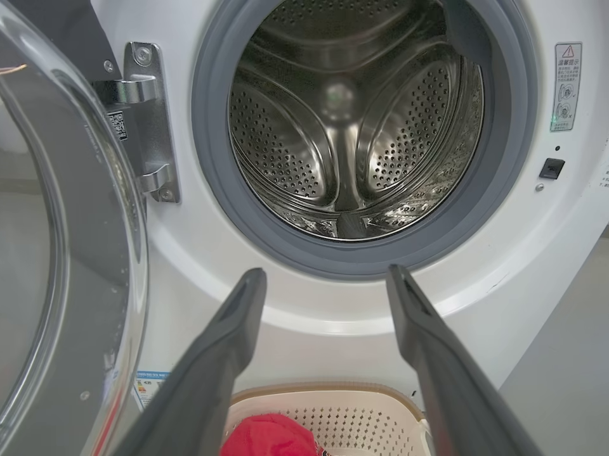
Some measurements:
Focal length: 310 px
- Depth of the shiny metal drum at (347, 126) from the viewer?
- ~622 millimetres
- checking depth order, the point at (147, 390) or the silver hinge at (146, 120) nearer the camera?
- The silver hinge at (146, 120)
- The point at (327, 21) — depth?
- ~500 millimetres
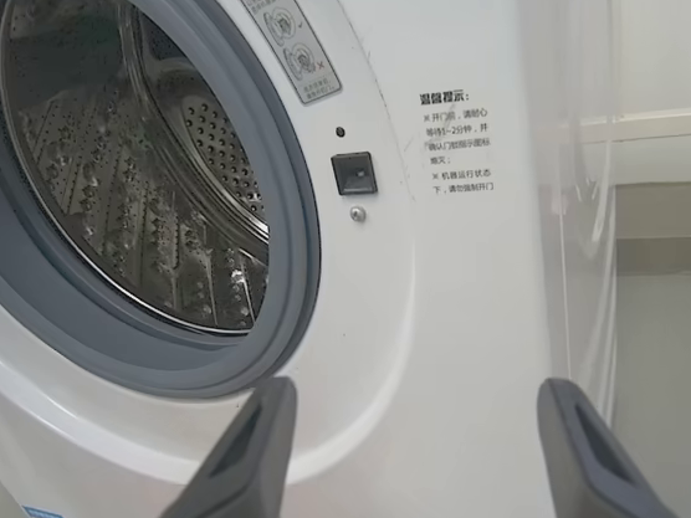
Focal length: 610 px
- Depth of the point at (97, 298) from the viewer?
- ~556 millimetres
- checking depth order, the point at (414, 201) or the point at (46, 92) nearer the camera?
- The point at (414, 201)
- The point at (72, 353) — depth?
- ~508 millimetres
